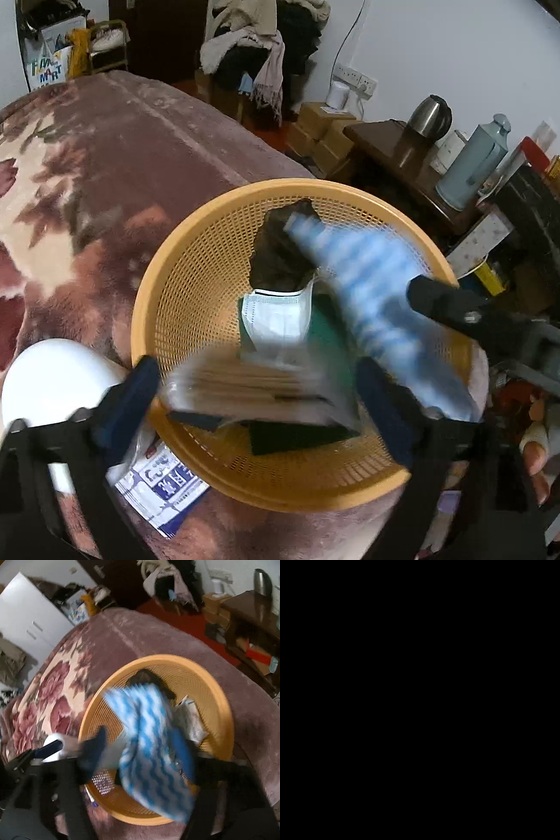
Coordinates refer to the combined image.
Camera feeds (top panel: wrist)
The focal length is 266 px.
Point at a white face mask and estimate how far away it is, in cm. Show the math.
Pixel: (279, 319)
Edges: (241, 322), (310, 310)
Span in pixels = √((310 − 241)² + (322 − 310)²) = 70 px
Physical span ≈ 6.4 cm
Depth = focal length × physical span / span in pixels = 266 × 6.4 / 70 = 24.3 cm
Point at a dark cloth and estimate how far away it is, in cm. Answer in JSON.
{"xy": [283, 255], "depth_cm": 24.8}
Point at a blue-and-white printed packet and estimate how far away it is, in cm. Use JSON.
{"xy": [167, 483], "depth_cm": 19.0}
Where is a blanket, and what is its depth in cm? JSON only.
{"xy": [46, 194], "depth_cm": 33.0}
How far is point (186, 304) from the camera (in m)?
0.231
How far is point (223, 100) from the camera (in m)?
1.333
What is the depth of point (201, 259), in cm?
23.8
